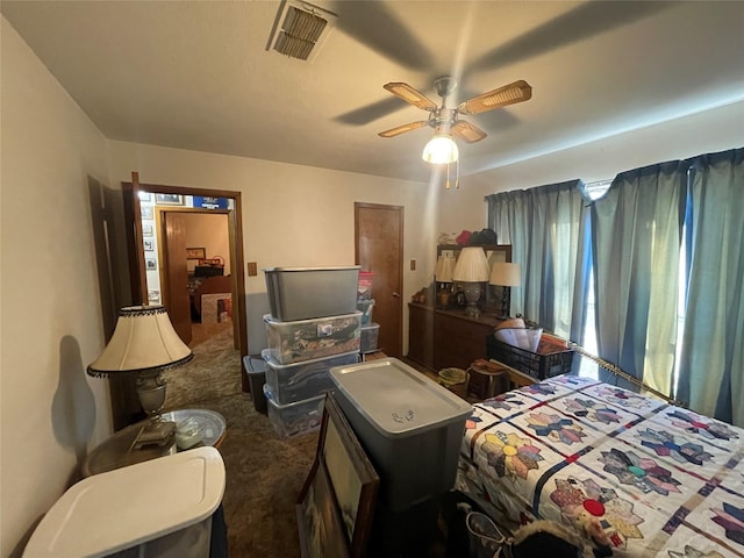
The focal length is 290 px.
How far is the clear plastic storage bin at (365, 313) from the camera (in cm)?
298.6
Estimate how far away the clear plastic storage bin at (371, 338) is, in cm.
302.7
